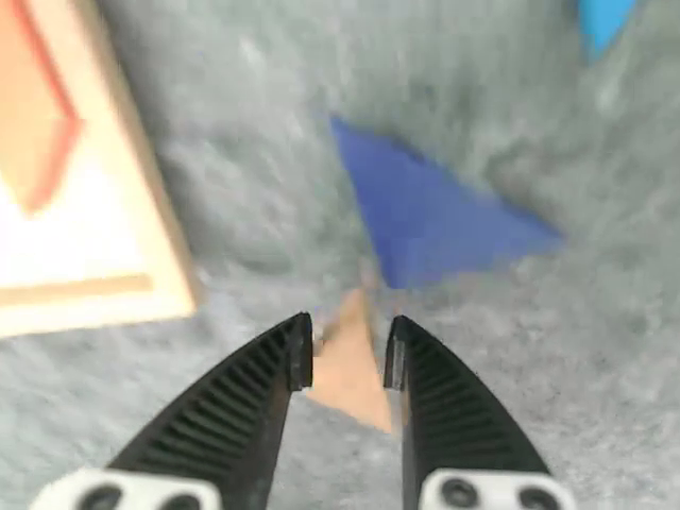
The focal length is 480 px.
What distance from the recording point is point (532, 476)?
7.7 cm

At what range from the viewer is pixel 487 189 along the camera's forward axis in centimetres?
12.2

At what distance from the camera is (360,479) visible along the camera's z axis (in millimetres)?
187

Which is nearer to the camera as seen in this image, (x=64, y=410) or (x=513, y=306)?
(x=513, y=306)

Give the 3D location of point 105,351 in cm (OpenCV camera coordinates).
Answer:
(-8.2, 3.2, 16.1)

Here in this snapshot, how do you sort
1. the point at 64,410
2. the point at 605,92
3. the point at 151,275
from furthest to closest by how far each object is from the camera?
the point at 64,410, the point at 151,275, the point at 605,92

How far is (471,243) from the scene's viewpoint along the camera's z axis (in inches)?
5.13

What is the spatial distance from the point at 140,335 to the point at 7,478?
0.115m

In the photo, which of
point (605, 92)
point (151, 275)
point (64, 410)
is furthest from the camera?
point (64, 410)

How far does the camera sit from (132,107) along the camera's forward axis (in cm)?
11.7

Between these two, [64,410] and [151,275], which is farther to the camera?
[64,410]

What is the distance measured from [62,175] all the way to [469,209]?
10.6cm

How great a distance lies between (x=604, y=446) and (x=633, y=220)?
0.296 ft

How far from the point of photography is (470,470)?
0.080 meters

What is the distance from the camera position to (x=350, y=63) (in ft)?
0.354

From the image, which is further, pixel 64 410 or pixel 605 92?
pixel 64 410

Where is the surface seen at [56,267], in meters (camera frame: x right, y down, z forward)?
(-0.086, 0.003, 0.142)

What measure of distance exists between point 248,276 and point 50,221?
56mm

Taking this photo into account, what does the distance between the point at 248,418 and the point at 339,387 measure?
0.242ft

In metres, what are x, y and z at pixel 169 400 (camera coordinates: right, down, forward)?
(-0.064, 0.051, 0.171)

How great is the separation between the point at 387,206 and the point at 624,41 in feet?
0.207

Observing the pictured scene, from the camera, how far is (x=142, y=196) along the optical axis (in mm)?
122

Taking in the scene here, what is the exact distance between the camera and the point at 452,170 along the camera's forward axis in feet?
0.394
